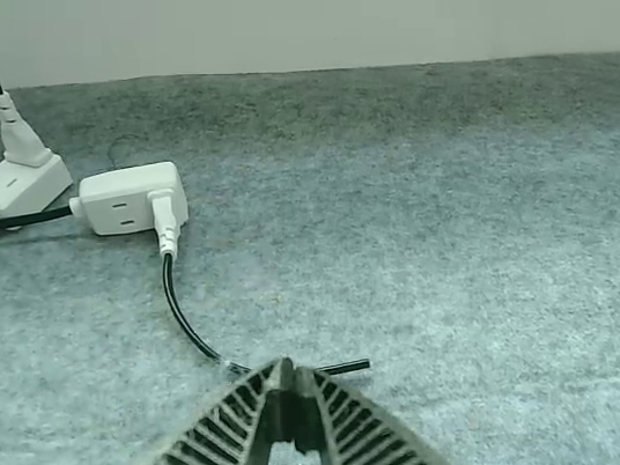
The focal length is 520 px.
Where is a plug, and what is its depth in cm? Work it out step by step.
Location: (117, 203)
Edge pixels: (122, 234), (139, 167)
Span in the image = sqrt((139 - 122)**2 + (234 - 167)**2) = 69 px
True span ~ 3.7 cm
Distance = focal length * true span / span in the image = 520 * 3.7 / 69 = 27.9 cm
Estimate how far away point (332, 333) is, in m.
0.236
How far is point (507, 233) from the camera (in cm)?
28.4
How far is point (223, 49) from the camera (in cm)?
39.5
